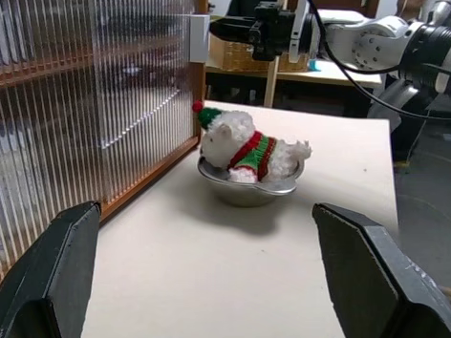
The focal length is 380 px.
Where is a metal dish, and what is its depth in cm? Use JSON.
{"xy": [244, 195], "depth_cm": 40.4}
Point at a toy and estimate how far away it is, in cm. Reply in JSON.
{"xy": [254, 157], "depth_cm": 42.8}
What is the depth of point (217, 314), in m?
0.276
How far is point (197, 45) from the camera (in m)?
0.496
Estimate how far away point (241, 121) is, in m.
0.425
